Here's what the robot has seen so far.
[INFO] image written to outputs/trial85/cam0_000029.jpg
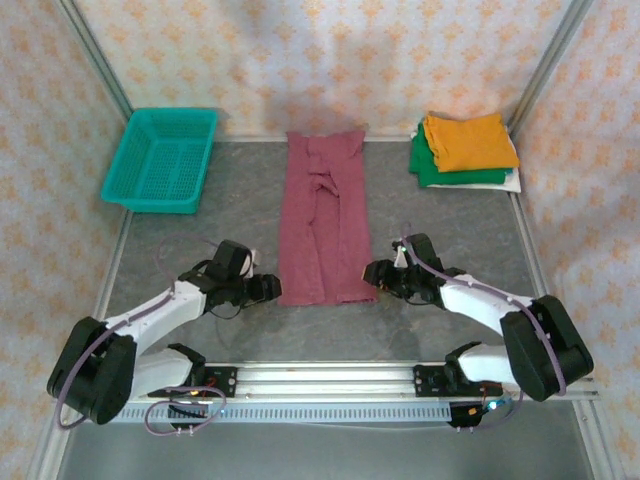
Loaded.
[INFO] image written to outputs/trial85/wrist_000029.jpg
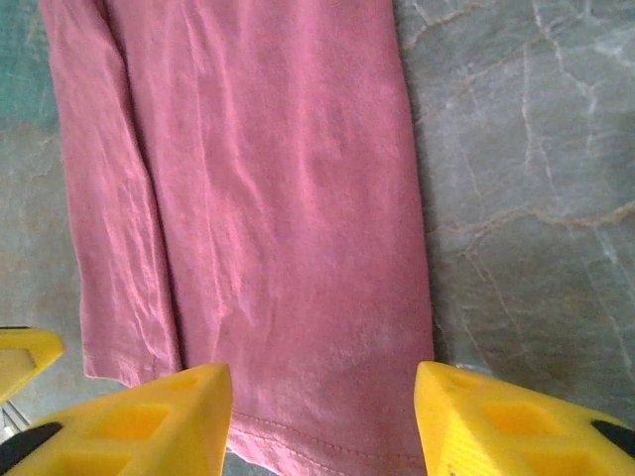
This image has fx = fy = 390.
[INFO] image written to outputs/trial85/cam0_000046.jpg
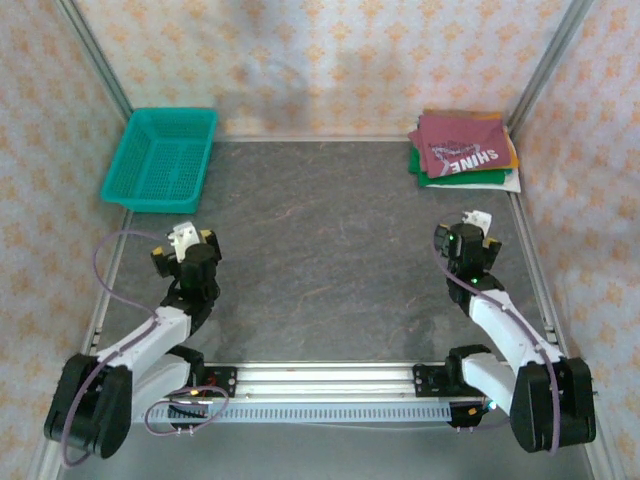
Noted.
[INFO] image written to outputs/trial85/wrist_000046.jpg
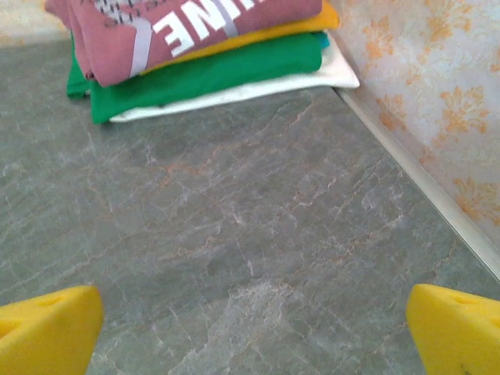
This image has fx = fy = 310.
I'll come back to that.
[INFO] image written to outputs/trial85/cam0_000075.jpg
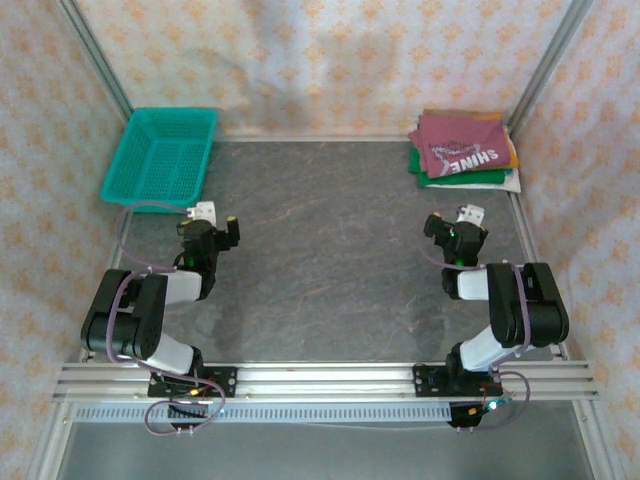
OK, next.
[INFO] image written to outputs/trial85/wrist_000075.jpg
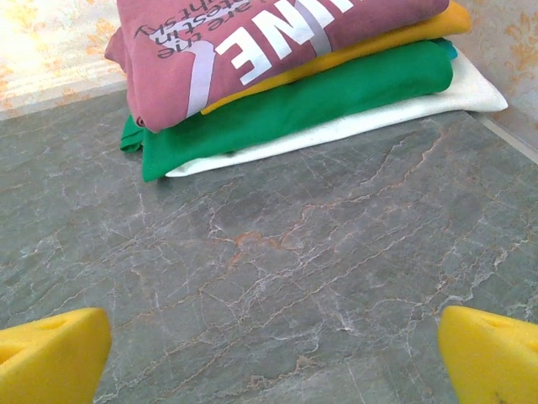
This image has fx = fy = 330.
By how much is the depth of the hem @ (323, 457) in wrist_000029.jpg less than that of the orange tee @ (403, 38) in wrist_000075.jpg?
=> 5.4 in
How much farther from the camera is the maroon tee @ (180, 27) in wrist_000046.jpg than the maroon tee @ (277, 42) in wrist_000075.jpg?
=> 2.2 in
